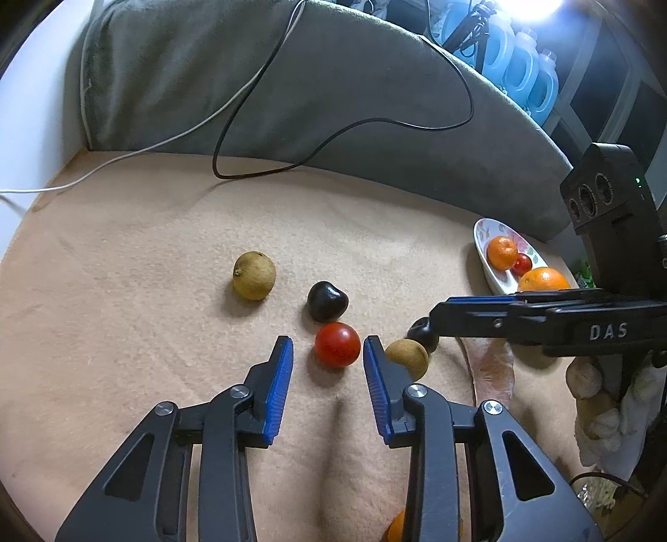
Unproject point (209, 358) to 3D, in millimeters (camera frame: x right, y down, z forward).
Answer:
(-62, 42, 119)

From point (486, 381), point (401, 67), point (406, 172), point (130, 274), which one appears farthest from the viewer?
point (406, 172)

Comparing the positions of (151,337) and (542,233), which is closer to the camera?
(151,337)

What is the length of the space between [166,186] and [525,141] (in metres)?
0.444

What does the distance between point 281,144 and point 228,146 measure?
59 mm

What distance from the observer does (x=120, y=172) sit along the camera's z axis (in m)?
0.179

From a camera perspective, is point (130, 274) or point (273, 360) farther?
point (130, 274)

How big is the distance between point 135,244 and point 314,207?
0.154 meters

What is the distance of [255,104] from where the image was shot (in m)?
0.207

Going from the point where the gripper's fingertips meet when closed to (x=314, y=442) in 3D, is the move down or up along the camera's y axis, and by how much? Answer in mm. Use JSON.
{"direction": "down", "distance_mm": 47}

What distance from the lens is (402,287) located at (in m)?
0.196

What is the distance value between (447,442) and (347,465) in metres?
0.075

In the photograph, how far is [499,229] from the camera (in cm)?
28.5

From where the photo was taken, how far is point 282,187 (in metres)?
0.231

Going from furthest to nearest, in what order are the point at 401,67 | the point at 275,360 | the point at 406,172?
the point at 406,172 > the point at 401,67 > the point at 275,360

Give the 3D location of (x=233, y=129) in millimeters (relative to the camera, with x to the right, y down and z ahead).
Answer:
(-100, -156, 224)

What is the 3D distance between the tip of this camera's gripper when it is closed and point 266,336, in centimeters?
3.5

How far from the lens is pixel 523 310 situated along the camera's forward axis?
10.1 cm

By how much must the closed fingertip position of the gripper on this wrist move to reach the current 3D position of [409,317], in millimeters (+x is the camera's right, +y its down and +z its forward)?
(59, -5, 48)

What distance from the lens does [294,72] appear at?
0.610ft

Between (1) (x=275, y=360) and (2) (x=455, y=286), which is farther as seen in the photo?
(2) (x=455, y=286)

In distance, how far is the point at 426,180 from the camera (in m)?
0.303

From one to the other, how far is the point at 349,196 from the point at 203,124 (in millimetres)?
178

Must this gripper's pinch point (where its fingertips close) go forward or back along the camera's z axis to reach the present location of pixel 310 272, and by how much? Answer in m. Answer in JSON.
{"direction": "forward", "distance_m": 0.046}

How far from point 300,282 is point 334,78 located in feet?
0.658

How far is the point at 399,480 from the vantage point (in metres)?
0.102

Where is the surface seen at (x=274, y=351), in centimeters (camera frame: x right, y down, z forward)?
(-2.3, 3.2, 10.7)
